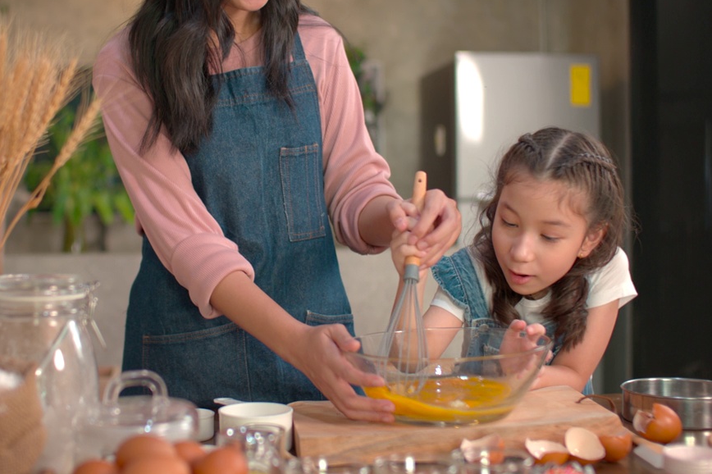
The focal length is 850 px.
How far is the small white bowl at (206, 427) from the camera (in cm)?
103.7
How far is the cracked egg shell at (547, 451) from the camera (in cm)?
90.5
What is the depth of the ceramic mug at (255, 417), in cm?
99.3
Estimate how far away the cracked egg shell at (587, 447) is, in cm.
92.9
